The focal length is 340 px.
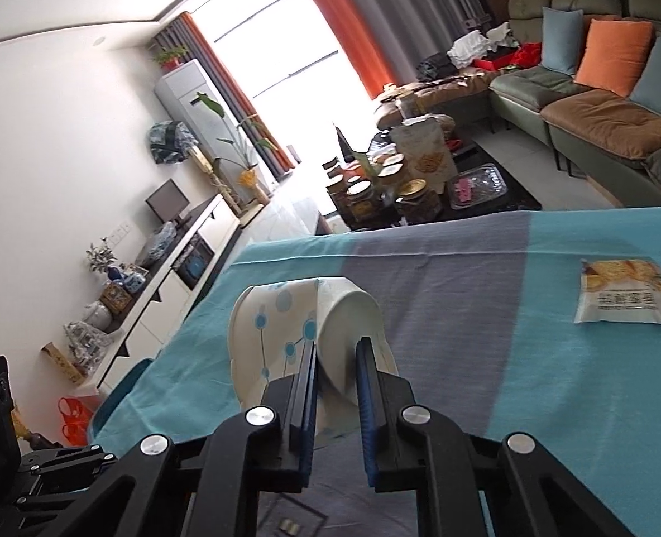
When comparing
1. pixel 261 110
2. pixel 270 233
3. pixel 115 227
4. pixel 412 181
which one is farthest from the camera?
pixel 261 110

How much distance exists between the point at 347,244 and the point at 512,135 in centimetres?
211.5

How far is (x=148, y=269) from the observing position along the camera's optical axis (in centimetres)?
224.2

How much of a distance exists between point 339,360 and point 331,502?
110mm

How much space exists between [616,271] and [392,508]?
0.632ft

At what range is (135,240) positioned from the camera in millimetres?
2374

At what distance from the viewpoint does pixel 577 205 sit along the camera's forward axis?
115.6 centimetres

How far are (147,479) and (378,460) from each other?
0.05m

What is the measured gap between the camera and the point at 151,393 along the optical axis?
337 mm

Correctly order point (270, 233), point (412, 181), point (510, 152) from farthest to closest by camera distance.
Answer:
point (270, 233), point (510, 152), point (412, 181)

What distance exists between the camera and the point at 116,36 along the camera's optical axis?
227.0 centimetres

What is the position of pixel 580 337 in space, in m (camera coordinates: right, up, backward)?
(0.146, -0.040, -0.159)

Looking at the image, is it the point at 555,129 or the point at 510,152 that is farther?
the point at 510,152

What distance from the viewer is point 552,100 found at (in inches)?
50.75

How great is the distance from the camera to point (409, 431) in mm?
75

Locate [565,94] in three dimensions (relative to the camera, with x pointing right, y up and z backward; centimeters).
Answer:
(114.7, 85.1, -122.5)

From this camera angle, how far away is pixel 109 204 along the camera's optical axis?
2.21 metres

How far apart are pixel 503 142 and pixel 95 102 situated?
3264 mm

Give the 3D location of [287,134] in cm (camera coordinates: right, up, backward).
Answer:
(-51.6, 159.2, -384.4)

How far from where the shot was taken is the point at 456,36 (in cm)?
274.4

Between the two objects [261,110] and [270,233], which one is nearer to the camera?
[270,233]

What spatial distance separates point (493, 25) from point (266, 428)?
3.59m

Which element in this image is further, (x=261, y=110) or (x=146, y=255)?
(x=261, y=110)
